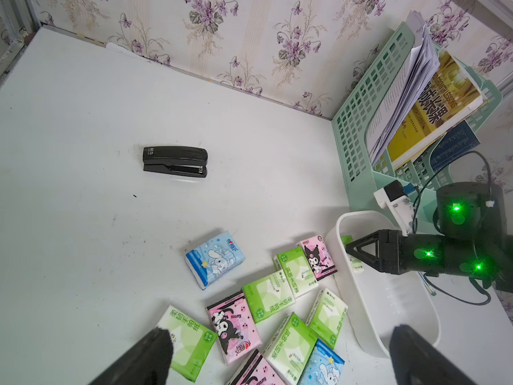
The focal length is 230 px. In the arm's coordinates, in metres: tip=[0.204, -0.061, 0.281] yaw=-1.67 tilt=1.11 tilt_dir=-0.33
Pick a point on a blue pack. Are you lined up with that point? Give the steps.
Blue pack: pixel (218, 255)
Spot straight below the gripper: (198, 360)
Offset right in the picture ≈ 0.005 m
Offset up in the picture ≈ 0.129 m
Picture right, in the arm's axes = (cos(yaw), sin(yaw)) = (cos(-1.67), sin(-1.67)) = (-0.099, -0.995)
Picture up, in the arm's axes = (-sin(yaw), cos(yaw)) = (0.995, -0.099)
Move = offset right × picture right + offset up × picture up = 0.005 × (-0.099, -0.995) + 0.129 × (0.995, -0.099) = (0.128, -0.018) m
Goal = tip + move = (0.204, -0.061) + (0.128, -0.018) = (0.332, -0.079) m
Length of the move = √(0.128² + (-0.018)²) = 0.129 m
Lined up (within 0.02 m)? 0.129 ≥ 0.02, so no
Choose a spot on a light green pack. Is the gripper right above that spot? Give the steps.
Light green pack: pixel (288, 350)
Spot straight below the gripper: (198, 360)
Offset right in the picture ≈ 0.119 m
Offset up in the picture ≈ 0.012 m
Picture right, in the arm's axes = (cos(yaw), sin(yaw)) = (cos(-1.67), sin(-1.67)) = (-0.099, -0.995)
Picture up, in the arm's axes = (-sin(yaw), cos(yaw)) = (0.995, -0.099)
Move = offset right × picture right + offset up × picture up = 0.119 × (-0.099, -0.995) + 0.012 × (0.995, -0.099) = (0.000, -0.120) m
Goal = tip + move = (0.204, -0.061) + (0.000, -0.120) = (0.204, -0.181) m
Length of the move = √(0.000² + (-0.120)²) = 0.120 m
Lined up (within 0.02 m)? 0.120 ≥ 0.02, so no
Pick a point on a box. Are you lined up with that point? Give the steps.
Box: pixel (327, 315)
Spot straight below the gripper: (198, 360)
Offset right in the picture ≈ 0.190 m
Offset up in the picture ≈ 0.060 m
Picture right, in the arm's axes = (cos(yaw), sin(yaw)) = (cos(-1.67), sin(-1.67)) = (-0.099, -0.995)
Picture up, in the arm's axes = (-sin(yaw), cos(yaw)) = (0.995, -0.099)
Move = offset right × picture right + offset up × picture up = 0.190 × (-0.099, -0.995) + 0.060 × (0.995, -0.099) = (0.041, -0.195) m
Goal = tip + move = (0.204, -0.061) + (0.041, -0.195) = (0.245, -0.256) m
Length of the move = √(0.041² + (-0.195)²) = 0.199 m
Lined up (within 0.02 m)? 0.199 ≥ 0.02, so no
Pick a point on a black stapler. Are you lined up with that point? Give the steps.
Black stapler: pixel (181, 161)
Spot straight below the gripper: (198, 360)
Offset right in the picture ≈ -0.081 m
Offset up in the picture ≈ 0.268 m
Picture right, in the arm's axes = (cos(yaw), sin(yaw)) = (cos(-1.67), sin(-1.67)) = (-0.099, -0.995)
Picture up, in the arm's axes = (-sin(yaw), cos(yaw)) = (0.995, -0.099)
Move = offset right × picture right + offset up × picture up = -0.081 × (-0.099, -0.995) + 0.268 × (0.995, -0.099) = (0.275, 0.054) m
Goal = tip + move = (0.204, -0.061) + (0.275, 0.054) = (0.479, -0.007) m
Length of the move = √(0.275² + 0.054²) = 0.280 m
Lined up (within 0.02 m)? 0.280 ≥ 0.02, so no
